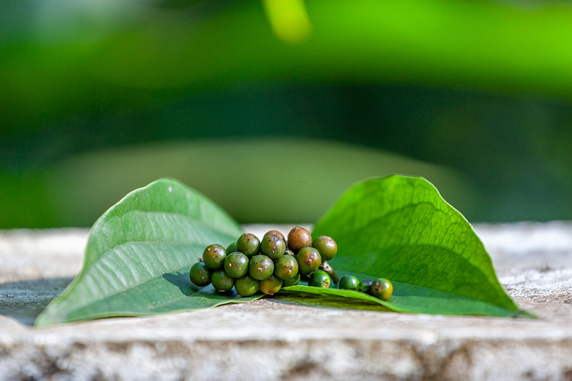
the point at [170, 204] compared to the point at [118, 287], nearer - The point at [118, 287]
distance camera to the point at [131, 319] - 18.0 cm
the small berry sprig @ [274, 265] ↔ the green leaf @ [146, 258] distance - 3.1 cm
